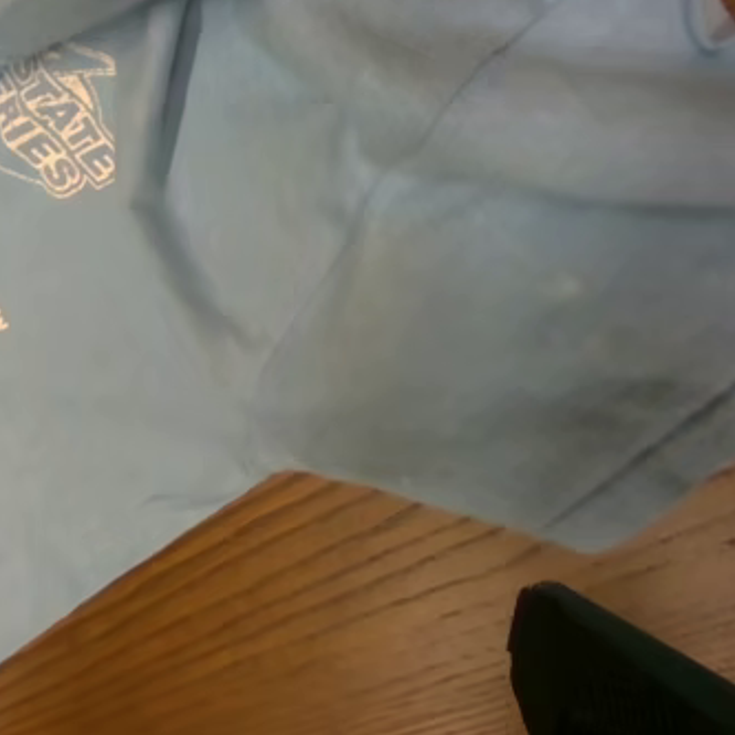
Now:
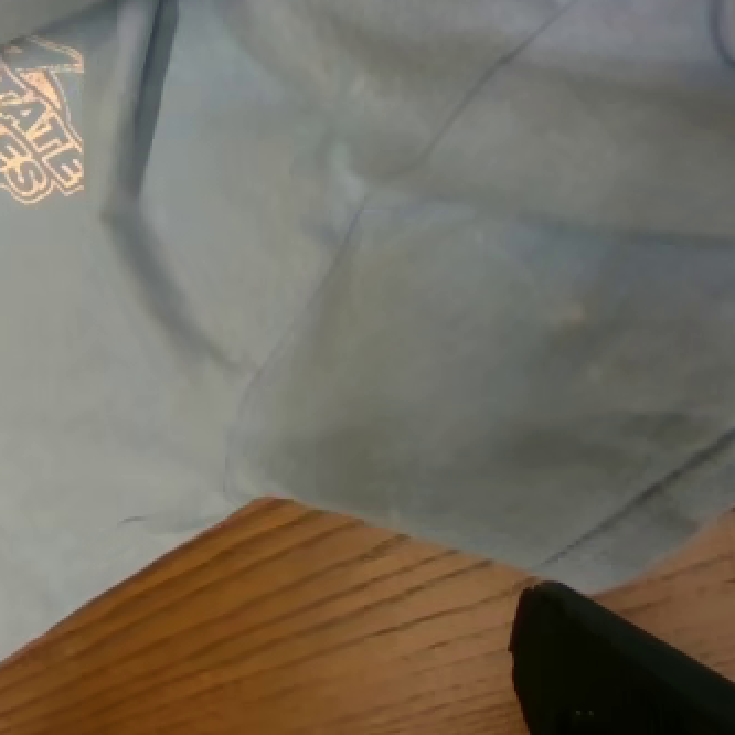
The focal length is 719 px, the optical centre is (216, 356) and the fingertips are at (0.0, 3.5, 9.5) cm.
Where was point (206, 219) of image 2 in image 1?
[227, 205]
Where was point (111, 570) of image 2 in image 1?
[134, 550]
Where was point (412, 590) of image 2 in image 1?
[424, 560]
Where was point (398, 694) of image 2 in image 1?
[413, 665]
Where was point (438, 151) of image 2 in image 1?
[439, 134]
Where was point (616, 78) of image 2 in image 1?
[600, 65]
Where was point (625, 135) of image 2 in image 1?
[609, 114]
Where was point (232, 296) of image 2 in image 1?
[252, 277]
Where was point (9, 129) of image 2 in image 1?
[46, 128]
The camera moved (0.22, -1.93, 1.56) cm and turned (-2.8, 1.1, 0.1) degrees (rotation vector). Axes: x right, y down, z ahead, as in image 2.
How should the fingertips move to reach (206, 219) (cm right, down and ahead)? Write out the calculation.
Same point in image 1: (227, 205)
Lens distortion: small
Corrected for the turn = (227, 205) rotated by (2.8, -1.1, -0.1) degrees = (213, 168)
Disparity in y = 168 - 219 = -51 px
Pixels from centre = 168 - 356 = -188 px
Depth = (focal length · move down - pixels from centre · move ahead) / disparity = (719 · (-1.93) - (-188) · 1.56) / (-51) = (-1387.67 - (-293.28)) / (-51) = -1094.39 / (-51) = 21.5 cm
Right of the camera = (x - centre x) · depth / focal length = (206 - 216) · 21.5 / 719 = -0.3 cm
Down from the camera = (y - centre y) · depth / focal length = (219 - 356) · 21.5 / 719 = -4.1 cm
From the fingertips = (right, down, depth) - fingertips = (-0.3, -4.1, 21.5) - (0.0, 3.5, 9.5) = (-0.3, -7.6, 12.0) cm
Between the fingers? no
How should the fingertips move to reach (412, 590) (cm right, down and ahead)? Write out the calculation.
Same point in image 1: (424, 560)
Lens distortion: small
Corrected for the turn = (424, 560) rotated by (2.8, -1.1, -0.1) degrees = (407, 521)
Disparity in y = 521 - 590 = -69 px
Pixels from centre = 521 - 356 = 165 px
Depth = (focal length · move down - pixels from centre · move ahead) / disparity = (719 · (-1.93) - 165 · 1.56) / (-69) = (-1387.67 - 257.4) / (-69) = -1645.07 / (-69) = 23.8 cm
Right of the camera = (x - centre x) · depth / focal length = (412 - 216) · 23.8 / 719 = 6.5 cm
Down from the camera = (y - centre y) · depth / focal length = (590 - 356) · 23.8 / 719 = 7.7 cm
From the fingertips = (right, down, depth) - fingertips = (6.5, 7.7, 23.8) - (0.0, 3.5, 9.5) = (6.5, 4.2, 14.3) cm
Between the fingers? no
